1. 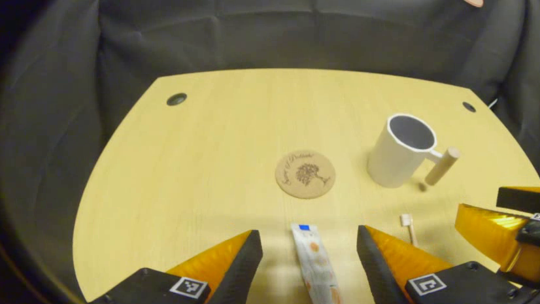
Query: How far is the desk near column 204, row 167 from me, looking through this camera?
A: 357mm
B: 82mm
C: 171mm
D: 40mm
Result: A: 357mm
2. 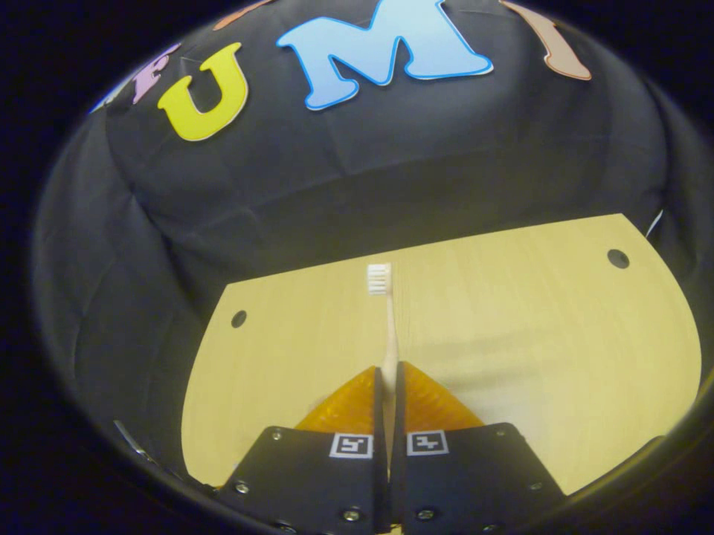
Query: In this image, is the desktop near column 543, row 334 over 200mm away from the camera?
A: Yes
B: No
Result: A: Yes
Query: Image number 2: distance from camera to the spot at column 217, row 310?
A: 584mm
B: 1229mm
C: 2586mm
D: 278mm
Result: A: 584mm
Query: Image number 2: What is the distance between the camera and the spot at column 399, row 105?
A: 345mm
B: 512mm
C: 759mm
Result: A: 345mm
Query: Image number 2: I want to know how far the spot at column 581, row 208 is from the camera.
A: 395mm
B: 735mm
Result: A: 395mm
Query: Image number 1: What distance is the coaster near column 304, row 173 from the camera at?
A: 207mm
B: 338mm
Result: B: 338mm
